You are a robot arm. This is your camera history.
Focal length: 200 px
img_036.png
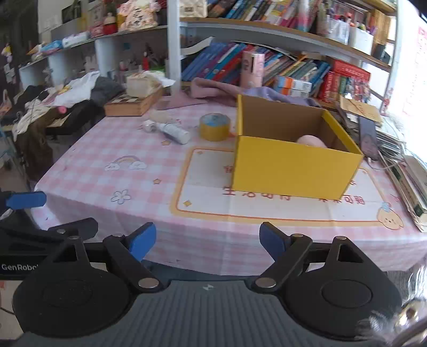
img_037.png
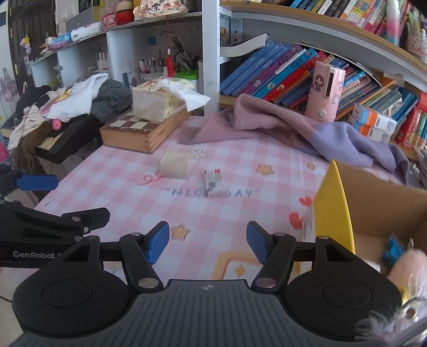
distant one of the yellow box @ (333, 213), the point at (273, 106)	The point at (273, 106).
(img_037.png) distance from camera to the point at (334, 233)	153 mm.
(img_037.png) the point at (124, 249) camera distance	75 mm.
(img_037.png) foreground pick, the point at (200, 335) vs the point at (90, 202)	The point at (200, 335).
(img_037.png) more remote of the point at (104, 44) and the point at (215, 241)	The point at (104, 44).
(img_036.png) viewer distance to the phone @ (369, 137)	489 mm.
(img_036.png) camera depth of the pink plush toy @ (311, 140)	395 mm.
